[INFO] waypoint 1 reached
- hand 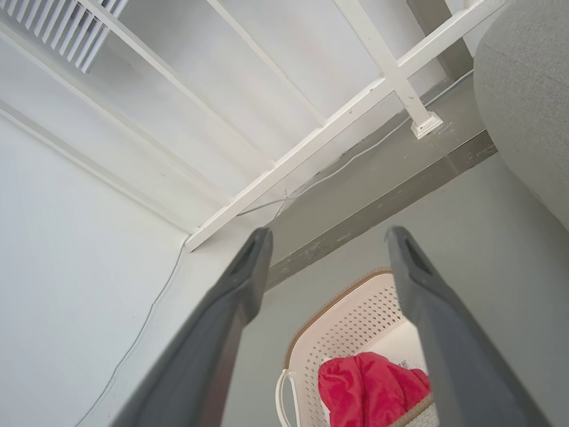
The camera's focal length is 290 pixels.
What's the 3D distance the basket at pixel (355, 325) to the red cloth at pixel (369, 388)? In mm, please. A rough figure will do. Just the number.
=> 131
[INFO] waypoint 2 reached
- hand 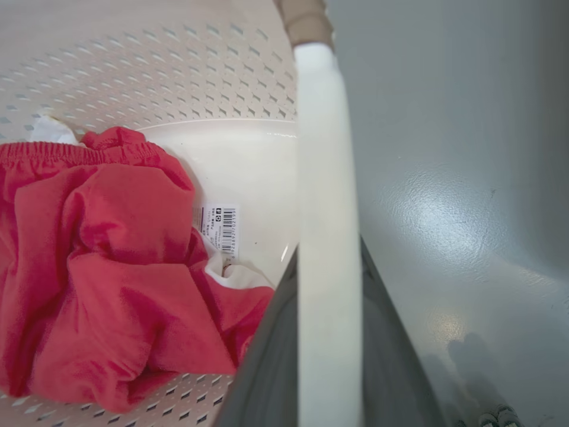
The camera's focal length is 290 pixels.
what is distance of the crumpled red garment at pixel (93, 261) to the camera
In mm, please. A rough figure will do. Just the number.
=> 159
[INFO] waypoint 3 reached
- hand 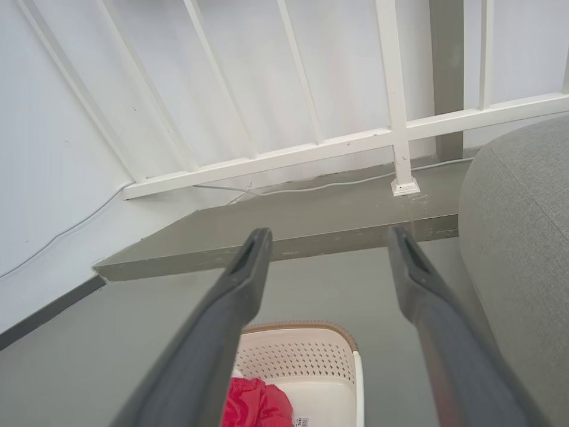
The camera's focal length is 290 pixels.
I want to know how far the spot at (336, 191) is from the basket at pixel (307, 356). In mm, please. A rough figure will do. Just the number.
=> 534
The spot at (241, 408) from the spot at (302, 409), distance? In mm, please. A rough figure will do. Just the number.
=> 119
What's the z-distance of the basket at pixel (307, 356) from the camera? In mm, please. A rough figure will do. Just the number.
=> 510
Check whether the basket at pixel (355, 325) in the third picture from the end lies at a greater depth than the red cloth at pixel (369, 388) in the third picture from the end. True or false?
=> true
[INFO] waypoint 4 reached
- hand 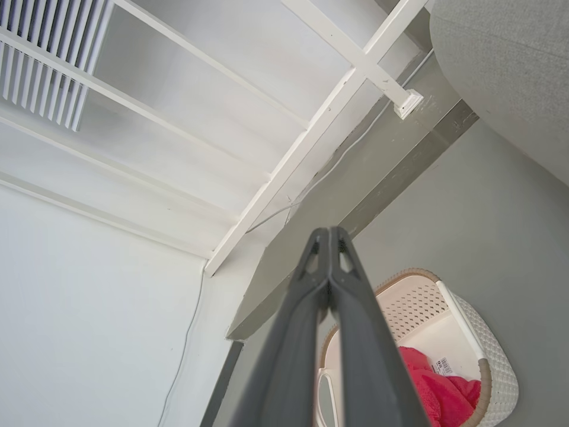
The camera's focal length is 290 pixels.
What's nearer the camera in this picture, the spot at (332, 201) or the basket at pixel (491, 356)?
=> basket at pixel (491, 356)
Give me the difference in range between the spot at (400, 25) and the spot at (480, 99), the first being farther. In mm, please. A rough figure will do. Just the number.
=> 282
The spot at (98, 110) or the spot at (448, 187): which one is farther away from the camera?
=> spot at (98, 110)
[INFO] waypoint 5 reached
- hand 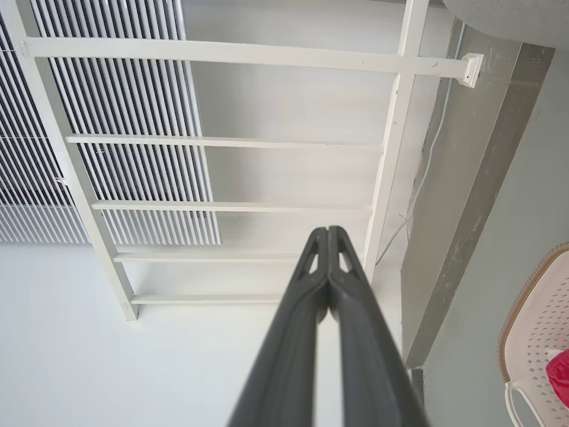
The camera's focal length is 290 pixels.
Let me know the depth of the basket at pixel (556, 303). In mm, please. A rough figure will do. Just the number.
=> 394
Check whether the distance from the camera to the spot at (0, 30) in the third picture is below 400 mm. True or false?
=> false
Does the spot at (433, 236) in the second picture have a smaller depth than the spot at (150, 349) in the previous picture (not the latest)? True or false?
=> true
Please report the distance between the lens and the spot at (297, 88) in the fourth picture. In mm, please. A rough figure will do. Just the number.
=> 954
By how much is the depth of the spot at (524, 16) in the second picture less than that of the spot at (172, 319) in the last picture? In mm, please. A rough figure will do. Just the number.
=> 975
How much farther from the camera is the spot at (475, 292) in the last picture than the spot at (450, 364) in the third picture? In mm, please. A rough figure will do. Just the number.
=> 680
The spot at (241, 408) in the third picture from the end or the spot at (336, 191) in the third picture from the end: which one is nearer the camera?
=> spot at (241, 408) in the third picture from the end
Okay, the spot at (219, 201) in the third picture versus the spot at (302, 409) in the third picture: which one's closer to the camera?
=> spot at (302, 409) in the third picture
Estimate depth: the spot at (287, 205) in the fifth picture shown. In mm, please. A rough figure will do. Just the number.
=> 873
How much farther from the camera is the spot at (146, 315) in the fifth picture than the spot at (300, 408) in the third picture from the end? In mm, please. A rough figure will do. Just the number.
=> 669
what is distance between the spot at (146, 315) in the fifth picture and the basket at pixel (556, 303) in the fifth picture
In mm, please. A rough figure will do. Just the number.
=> 1239
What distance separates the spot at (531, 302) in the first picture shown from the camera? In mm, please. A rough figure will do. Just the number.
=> 402
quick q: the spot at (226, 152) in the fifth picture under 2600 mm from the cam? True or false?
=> true
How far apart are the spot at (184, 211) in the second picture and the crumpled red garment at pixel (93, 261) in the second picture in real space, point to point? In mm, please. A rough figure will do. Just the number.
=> 65
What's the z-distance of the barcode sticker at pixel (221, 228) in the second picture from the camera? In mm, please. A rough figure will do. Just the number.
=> 236
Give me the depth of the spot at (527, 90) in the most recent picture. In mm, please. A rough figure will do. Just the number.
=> 524
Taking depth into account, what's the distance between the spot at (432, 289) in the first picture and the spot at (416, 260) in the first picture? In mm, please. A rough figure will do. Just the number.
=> 15
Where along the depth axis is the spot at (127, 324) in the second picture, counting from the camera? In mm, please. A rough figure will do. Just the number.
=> 156
